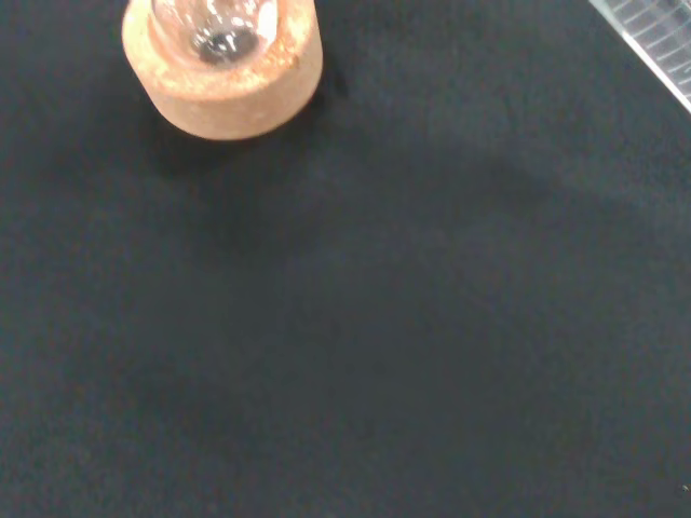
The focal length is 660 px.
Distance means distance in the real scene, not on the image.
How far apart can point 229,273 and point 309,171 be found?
5.4cm

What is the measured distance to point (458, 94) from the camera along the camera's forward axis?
283 millimetres

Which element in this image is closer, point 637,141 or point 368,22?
point 637,141

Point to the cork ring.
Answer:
[222,77]

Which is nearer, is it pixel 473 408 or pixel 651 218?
pixel 473 408

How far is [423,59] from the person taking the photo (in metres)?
0.29

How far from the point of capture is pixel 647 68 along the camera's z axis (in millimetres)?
282

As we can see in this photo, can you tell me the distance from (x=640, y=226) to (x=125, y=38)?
21.3 centimetres

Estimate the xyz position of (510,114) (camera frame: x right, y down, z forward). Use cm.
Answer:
(6.8, -6.1, 27.8)

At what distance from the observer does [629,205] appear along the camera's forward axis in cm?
26.1

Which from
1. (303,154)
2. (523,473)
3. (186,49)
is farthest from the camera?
(303,154)

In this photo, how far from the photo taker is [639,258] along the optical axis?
25.3 cm

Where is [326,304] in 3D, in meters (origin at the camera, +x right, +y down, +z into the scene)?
(-0.008, 0.017, 0.253)

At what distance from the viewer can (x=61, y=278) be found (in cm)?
26.2

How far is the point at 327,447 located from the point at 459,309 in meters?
0.07

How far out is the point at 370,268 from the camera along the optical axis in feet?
0.84

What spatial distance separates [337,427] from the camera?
0.24 meters
